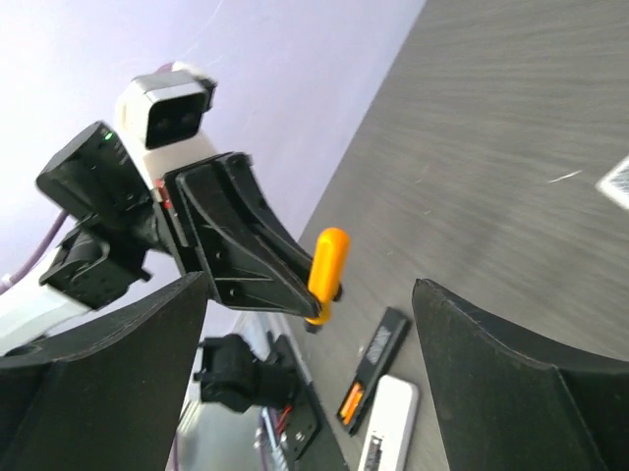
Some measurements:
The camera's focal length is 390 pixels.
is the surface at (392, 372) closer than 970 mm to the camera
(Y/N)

Y

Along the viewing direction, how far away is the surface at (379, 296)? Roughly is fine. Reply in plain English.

Roughly 484 mm.

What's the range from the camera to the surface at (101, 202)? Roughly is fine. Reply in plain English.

Roughly 290 mm.

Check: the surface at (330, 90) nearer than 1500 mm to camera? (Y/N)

Y

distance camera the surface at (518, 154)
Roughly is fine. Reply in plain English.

About 379 mm.

